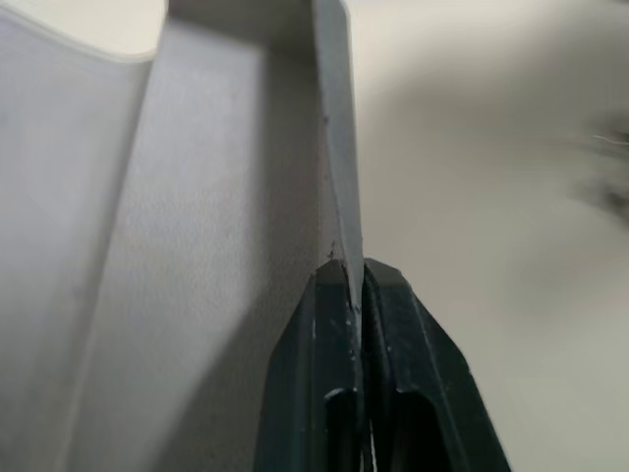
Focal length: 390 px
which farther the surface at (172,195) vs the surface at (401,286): The surface at (172,195)
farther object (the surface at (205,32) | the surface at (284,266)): The surface at (205,32)
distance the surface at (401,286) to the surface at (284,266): 40 mm
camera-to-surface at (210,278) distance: 102 mm
